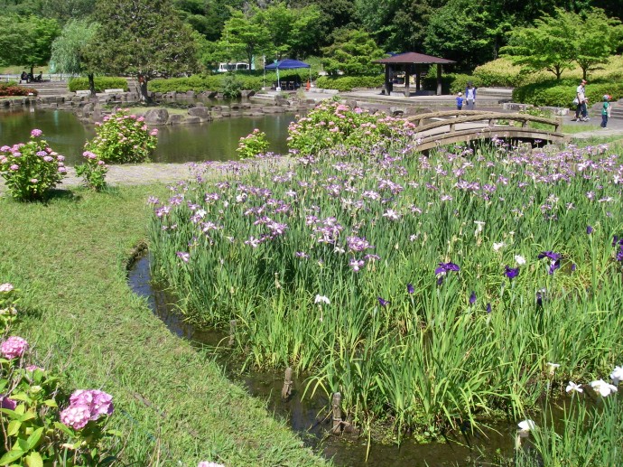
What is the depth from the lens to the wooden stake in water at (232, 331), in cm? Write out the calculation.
Edges: (233, 319), (231, 346)
Actual size across the view ~ 22.1 cm
Apparent size = sqrt((233 - 231)**2 + (346 - 319)**2) = 27 px
Focal length ~ 620 px
Depth = focal length * actual size / apparent size = 620 * 22.1 / 27 = 507.5 cm
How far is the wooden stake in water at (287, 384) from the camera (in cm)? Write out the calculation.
Edges: (290, 367), (284, 399)
Actual size across the view ~ 22.9 cm
Apparent size = sqrt((290 - 284)**2 + (399 - 367)**2) = 33 px
Depth = focal length * actual size / apparent size = 620 * 22.9 / 33 = 430.2 cm
